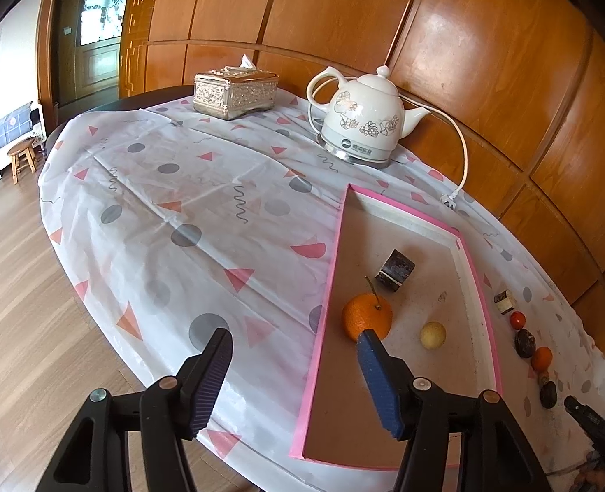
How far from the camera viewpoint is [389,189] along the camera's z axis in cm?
38.4

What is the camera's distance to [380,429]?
0.464ft

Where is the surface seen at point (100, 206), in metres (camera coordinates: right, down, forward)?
(-0.228, -0.050, 0.218)

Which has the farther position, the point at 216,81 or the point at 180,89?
the point at 180,89

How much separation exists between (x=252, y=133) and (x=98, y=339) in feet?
1.314

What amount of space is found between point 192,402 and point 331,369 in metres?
0.127

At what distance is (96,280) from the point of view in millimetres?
179

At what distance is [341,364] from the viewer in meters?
0.173

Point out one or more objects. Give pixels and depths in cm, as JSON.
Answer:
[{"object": "pink tray", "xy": [351, 398], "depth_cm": 15.5}]

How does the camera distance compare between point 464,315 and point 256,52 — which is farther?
point 256,52

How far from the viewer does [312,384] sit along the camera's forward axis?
0.431 ft

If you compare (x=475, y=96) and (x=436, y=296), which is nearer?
(x=436, y=296)

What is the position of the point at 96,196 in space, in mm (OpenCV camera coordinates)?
(-247, -66, 226)

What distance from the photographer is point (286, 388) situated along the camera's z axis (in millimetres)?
155

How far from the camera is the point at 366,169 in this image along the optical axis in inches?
16.63

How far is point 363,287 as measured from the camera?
0.761 feet

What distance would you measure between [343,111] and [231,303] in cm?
37.3

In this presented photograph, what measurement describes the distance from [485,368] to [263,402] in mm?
216
